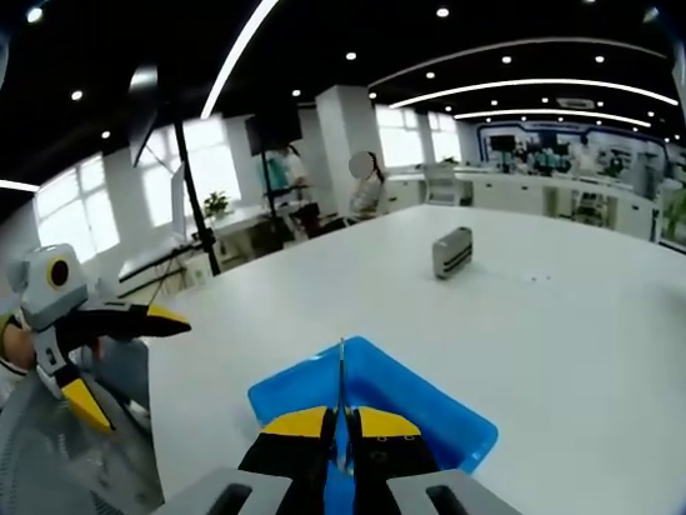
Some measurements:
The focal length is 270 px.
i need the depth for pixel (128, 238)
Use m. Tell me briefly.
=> Looking through the camera, pixel (128, 238) is about 3.13 m away.
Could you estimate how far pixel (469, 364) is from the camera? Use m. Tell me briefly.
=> The distance from the camera to pixel (469, 364) is 0.25 m.
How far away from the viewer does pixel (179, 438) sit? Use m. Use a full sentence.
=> As far as I can tell, pixel (179, 438) is 0.19 m from the camera.
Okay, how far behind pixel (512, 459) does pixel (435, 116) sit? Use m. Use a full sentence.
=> The depth gap between pixel (512, 459) and the farther pixel (435, 116) is 5.59 m.
